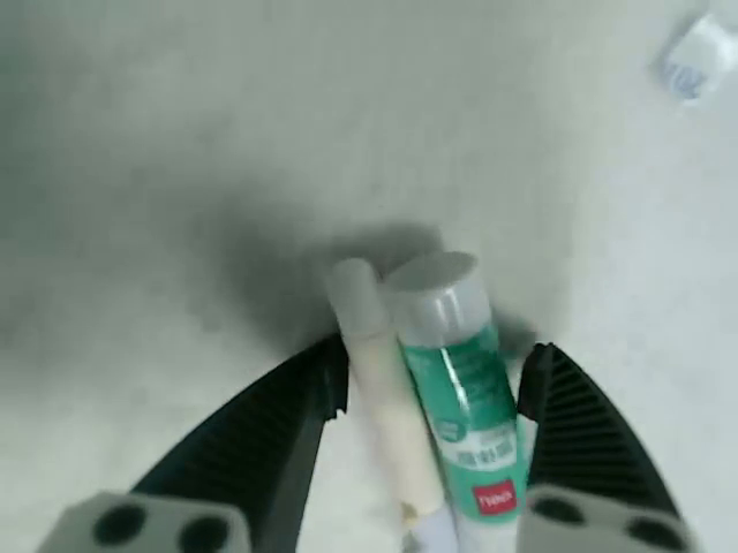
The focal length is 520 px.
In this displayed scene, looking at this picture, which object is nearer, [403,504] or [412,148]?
[412,148]

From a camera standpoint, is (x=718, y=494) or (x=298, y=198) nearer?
(x=298, y=198)

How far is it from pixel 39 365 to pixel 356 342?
7.6 centimetres

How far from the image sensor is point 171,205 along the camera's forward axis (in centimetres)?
11.1

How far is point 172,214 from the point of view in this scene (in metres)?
0.112

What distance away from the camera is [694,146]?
0.119m

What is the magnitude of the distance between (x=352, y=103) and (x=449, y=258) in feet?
0.133

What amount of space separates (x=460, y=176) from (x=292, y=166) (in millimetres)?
37

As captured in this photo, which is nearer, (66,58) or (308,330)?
(66,58)

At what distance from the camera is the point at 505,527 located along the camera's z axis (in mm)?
135

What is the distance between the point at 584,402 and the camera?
102 mm

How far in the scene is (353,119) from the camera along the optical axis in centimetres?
10.9

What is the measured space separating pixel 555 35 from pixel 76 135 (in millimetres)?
99

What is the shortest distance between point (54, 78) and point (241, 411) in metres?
0.074

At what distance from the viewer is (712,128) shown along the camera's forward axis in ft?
0.388

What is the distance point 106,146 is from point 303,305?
5.3cm

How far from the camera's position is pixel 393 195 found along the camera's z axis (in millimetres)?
116

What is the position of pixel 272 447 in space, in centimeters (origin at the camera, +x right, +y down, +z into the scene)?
(-2.0, 3.1, 9.5)

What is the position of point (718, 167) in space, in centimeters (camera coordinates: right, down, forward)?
(7.9, -2.6, 12.2)

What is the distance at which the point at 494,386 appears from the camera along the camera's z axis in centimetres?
12.4

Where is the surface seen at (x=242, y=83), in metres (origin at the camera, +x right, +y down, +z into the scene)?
(-0.028, -0.039, 0.104)
